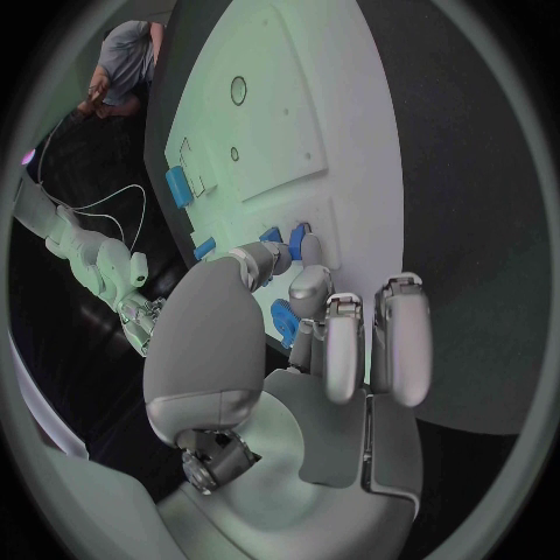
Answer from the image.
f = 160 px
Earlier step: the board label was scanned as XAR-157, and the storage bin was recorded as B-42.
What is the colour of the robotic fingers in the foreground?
Grey
I'm trying to figure out if the point at 204,138 or the small blue peg at 298,240 is closer to the camera. Which?
small blue peg at 298,240
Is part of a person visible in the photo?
Yes, part of a person is visible near the upper left.
How far does the point at 198,183 lie from the point of view of this shot (centimeters)? Number only.
19
Tell me whether the point at 194,228 is closer to the camera than the point at 340,287.
no
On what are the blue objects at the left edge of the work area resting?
On the pale board or table
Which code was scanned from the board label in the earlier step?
XAR-157
Please verify whether the lens is less than 20 centimeters from the point at 228,123.
yes
